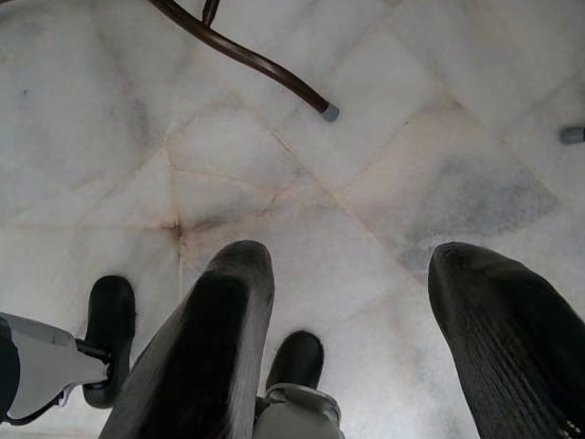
From the camera, how far is point (355, 46)? Round it. Answer in a sentence.
Point (355, 46) lies at roughly 73 centimeters from the camera.
From the camera, how far is point (571, 69)? Round it. Answer in a sentence.
Point (571, 69) lies at roughly 72 centimeters from the camera.
From the camera, how far is point (561, 135)? Round it. Answer in a sentence.
Point (561, 135) lies at roughly 69 centimeters from the camera.
From the camera, how far is point (326, 62)? Round it. Answer in a sentence.
Point (326, 62) lies at roughly 72 centimeters from the camera.
From the camera, how far is point (50, 84)? Round it. Answer in a sentence.
Point (50, 84) lies at roughly 73 centimeters from the camera.
From the camera, how far is point (268, 151)? Round it. Answer in a sentence.
Point (268, 151) lies at roughly 70 centimeters from the camera.
Compute the norm of the vector from point (268, 151) to point (355, 46). Round it. Answer in a sentence.
A straight line from point (268, 151) to point (355, 46) would be 23 centimeters long.
